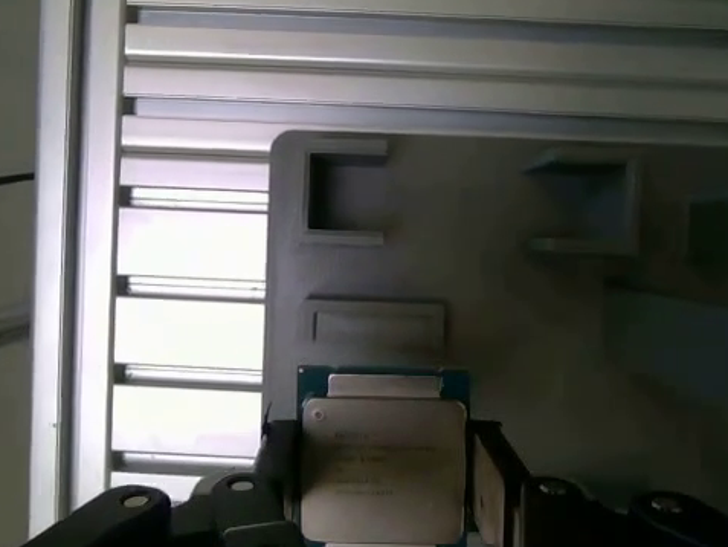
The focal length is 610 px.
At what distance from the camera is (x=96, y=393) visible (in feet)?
0.873

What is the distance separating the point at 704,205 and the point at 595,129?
0.177 ft

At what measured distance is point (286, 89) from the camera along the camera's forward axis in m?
0.260

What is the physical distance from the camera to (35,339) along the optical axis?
0.262 meters

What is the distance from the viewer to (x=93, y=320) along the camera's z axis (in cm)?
26.4

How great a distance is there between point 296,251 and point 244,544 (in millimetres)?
172

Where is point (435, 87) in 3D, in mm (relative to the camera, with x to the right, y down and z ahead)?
(31, -81, 262)

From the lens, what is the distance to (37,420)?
0.867ft

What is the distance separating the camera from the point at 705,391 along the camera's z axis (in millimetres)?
185

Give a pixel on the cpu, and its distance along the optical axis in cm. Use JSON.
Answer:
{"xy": [383, 454], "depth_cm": 15.6}

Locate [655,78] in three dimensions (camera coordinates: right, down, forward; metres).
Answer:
(0.127, -0.085, 0.265)

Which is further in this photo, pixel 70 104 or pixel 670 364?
pixel 70 104

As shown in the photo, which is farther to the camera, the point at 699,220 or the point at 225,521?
the point at 699,220

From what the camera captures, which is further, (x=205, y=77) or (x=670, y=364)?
(x=205, y=77)

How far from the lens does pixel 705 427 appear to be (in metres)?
0.268

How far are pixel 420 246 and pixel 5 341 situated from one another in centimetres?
108.7

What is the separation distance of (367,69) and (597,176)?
106mm

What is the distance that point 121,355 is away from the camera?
0.266m
